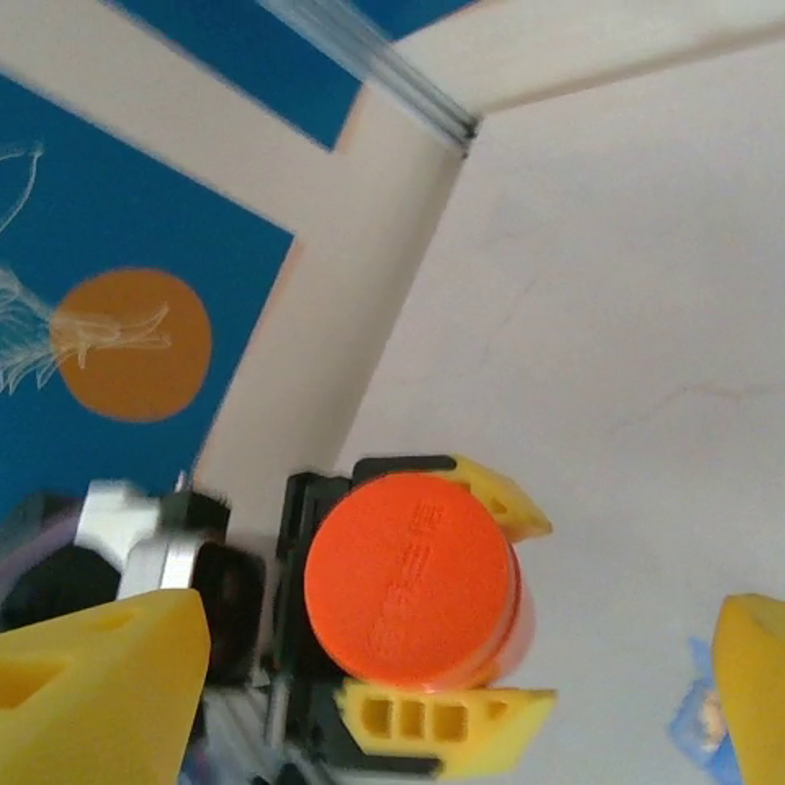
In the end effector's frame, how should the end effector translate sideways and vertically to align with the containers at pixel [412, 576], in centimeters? To line the gripper up with the containers at pixel [412, 576] in its own frame, it should move 1.1 cm to the left and 3.1 cm down.
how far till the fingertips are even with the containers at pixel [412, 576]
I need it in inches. Estimated 1.7 in.
